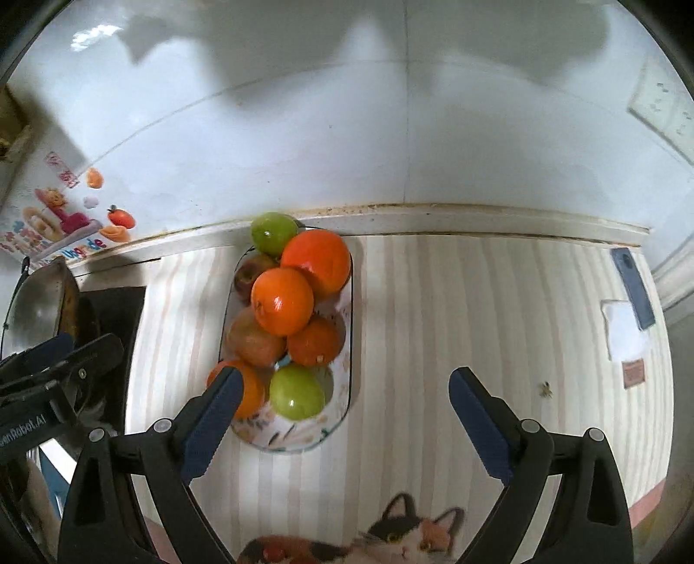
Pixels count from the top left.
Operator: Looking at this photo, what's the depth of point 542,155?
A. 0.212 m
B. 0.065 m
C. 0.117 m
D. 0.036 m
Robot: A.
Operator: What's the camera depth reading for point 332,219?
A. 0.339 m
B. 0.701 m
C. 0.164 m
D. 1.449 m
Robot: A.
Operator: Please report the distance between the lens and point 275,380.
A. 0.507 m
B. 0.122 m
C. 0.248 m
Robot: C.
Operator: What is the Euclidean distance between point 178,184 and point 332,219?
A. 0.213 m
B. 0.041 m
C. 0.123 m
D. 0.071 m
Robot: A.
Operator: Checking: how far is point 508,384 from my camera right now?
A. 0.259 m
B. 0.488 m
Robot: A.
